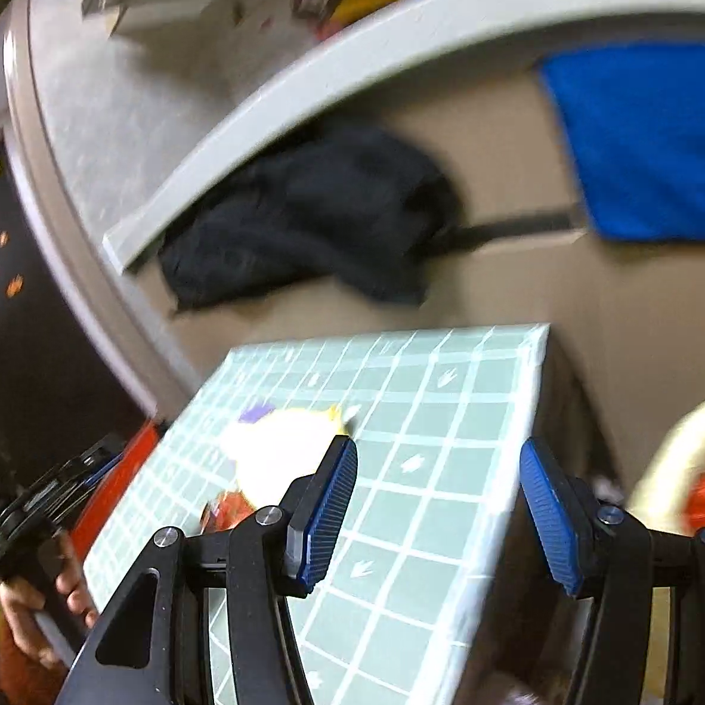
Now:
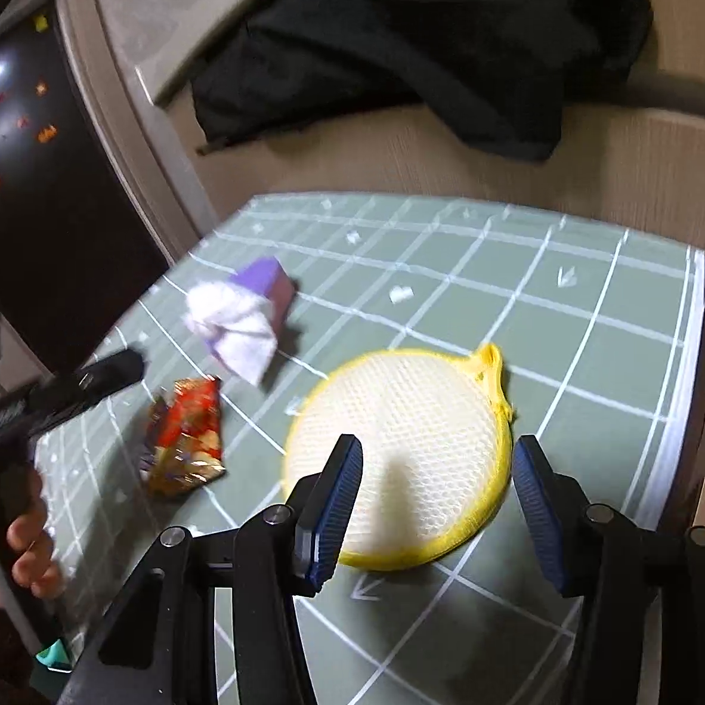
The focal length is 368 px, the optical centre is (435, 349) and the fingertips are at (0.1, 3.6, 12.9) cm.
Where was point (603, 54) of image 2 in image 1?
[433, 228]
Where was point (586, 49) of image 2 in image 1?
[423, 227]
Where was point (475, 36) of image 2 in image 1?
[356, 234]
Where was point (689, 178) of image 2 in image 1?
[518, 282]
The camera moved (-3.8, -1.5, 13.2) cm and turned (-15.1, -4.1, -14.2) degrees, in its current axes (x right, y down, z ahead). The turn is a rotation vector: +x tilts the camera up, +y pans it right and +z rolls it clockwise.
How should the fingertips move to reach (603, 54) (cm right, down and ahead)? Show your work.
In image 1: (433, 228)
Lens distortion: too large to triangulate
Estimated depth: about 14.1 cm
Right of the camera: about 9.5 cm
Down from the camera: about -16.7 cm
From the fingertips = (right, down, depth) - fingertips = (9.5, -16.7, 14.1) - (0.1, 3.6, 12.9) = (9.4, -20.3, 1.2) cm
Would the fingertips close on that exact spot? no
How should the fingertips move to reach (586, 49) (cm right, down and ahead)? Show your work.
In image 1: (423, 227)
Lens distortion: too large to triangulate
Estimated depth: about 13.6 cm
Right of the camera: about 8.1 cm
Down from the camera: about -16.2 cm
From the fingertips = (right, down, depth) - fingertips = (8.1, -16.2, 13.6) - (0.1, 3.6, 12.9) = (8.0, -19.8, 0.7) cm
Would the fingertips close on that exact spot? no
